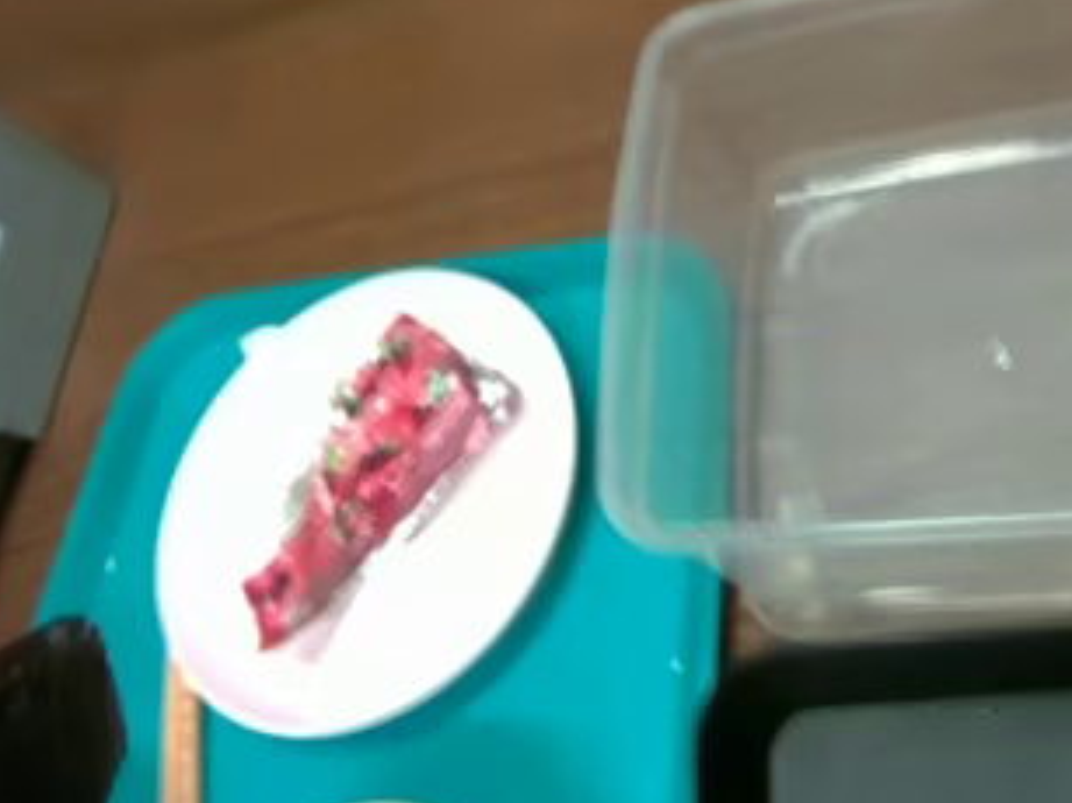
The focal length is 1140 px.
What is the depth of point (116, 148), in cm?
66.7
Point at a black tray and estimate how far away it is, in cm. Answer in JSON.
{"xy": [979, 773], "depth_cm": 32.4}
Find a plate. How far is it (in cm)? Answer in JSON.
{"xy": [420, 619], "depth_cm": 41.6}
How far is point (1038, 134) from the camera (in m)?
0.415
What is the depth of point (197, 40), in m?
0.692
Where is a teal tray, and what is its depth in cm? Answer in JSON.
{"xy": [542, 755], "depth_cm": 37.7}
